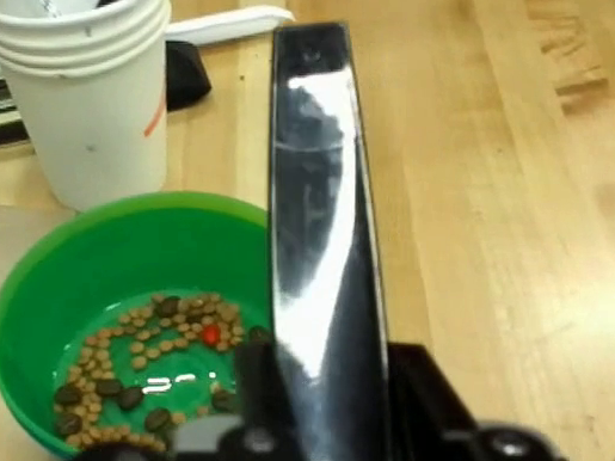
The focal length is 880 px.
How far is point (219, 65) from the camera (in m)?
0.48
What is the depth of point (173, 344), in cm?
34.3
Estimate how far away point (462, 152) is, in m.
0.42
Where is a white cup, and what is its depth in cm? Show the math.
Position in the image: (79, 59)
Endpoints: (7, 85), (163, 36)
Apparent size = sqrt((163 - 7)^2 + (85 - 36)^2) = 164 px
Actual size: about 6.6 cm
Depth = focal length * actual size / apparent size = 880 * 6.6 / 164 = 35.4 cm
